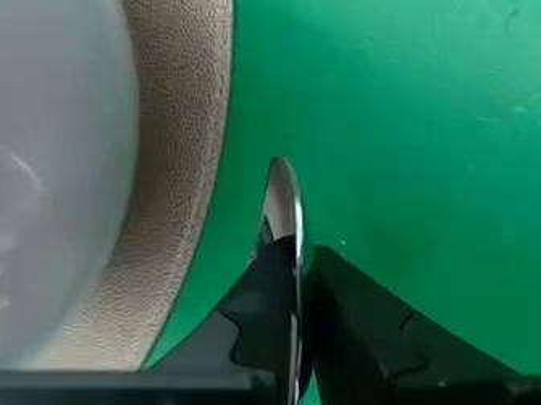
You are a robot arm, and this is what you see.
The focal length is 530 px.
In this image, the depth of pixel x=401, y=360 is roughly 63 millimetres.
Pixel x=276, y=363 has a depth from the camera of 64 millimetres.
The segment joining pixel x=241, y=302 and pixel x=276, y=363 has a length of 14 millimetres.
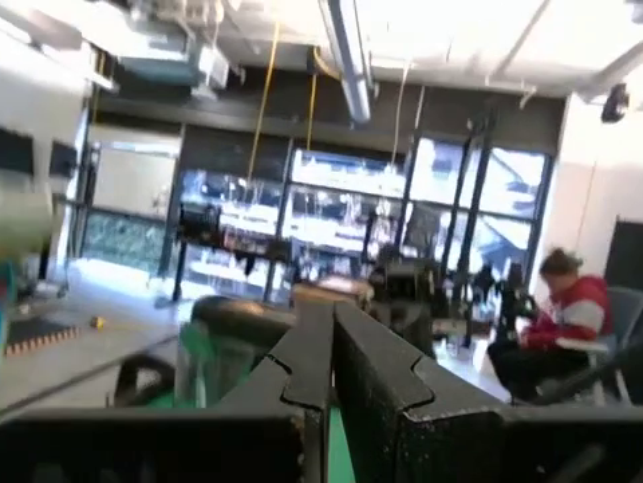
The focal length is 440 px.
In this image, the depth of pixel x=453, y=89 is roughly 4692 millimetres.
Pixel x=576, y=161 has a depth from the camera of 4232 millimetres.
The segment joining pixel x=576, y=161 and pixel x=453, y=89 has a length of 1396 millimetres.
